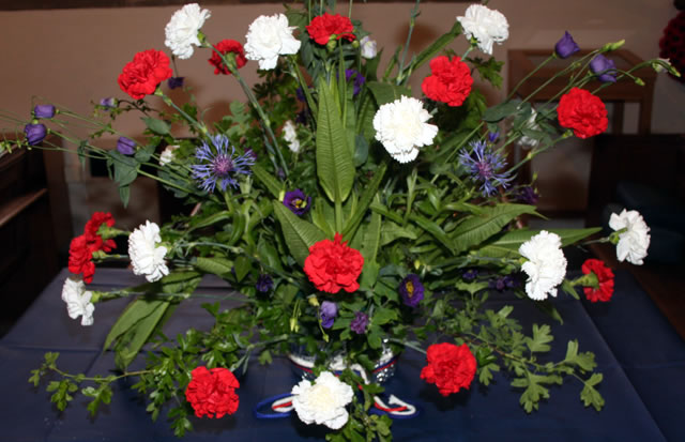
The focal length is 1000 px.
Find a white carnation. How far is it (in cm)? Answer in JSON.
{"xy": [543, 264], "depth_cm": 107.7}
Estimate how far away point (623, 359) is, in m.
1.358
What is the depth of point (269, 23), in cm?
111.8
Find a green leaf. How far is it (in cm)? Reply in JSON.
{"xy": [333, 147], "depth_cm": 112.6}
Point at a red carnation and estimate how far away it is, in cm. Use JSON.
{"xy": [334, 265], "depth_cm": 101.8}
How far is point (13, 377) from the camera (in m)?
1.345
